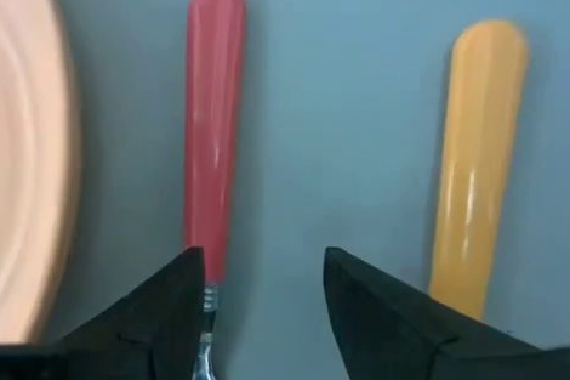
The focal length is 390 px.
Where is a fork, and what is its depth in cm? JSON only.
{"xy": [215, 131], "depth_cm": 13.0}
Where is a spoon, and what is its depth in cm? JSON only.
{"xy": [478, 166], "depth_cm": 11.7}
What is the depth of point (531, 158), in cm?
12.4
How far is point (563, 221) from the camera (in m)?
0.122
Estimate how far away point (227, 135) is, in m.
0.131
